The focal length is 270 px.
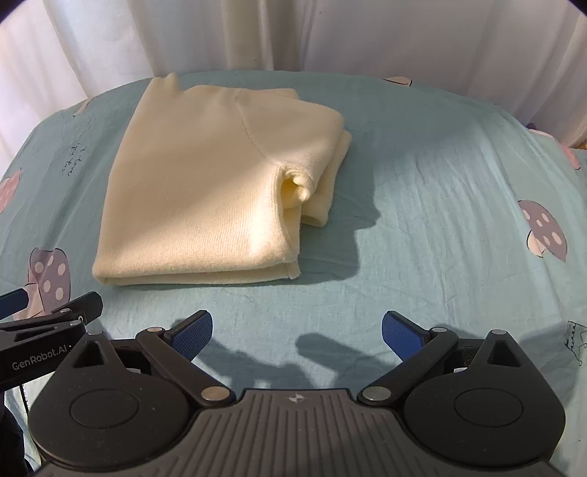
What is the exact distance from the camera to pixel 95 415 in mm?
39

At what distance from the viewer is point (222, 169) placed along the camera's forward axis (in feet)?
0.756

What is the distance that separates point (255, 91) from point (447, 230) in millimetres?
277

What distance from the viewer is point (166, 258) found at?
0.656 ft

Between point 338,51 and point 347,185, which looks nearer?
point 347,185

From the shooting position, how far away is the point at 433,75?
1.379ft

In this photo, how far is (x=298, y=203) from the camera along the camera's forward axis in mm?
209

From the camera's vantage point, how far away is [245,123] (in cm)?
25.6

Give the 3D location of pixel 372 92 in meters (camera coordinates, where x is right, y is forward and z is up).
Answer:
(0.109, 0.345, 0.229)

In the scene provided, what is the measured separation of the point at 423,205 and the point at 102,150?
1.439 ft

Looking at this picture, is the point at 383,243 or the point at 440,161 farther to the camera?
the point at 440,161

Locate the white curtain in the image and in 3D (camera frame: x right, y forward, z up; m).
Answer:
(257, 33), at (-0.066, 0.345, 0.355)

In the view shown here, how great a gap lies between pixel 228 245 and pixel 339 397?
16.4 centimetres

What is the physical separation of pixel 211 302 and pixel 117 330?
95 millimetres

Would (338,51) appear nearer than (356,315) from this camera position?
No

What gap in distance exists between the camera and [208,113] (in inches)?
10.51

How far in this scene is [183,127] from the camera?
0.837 feet

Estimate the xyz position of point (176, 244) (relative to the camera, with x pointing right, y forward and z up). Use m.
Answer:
(-0.096, 0.204, 0.004)
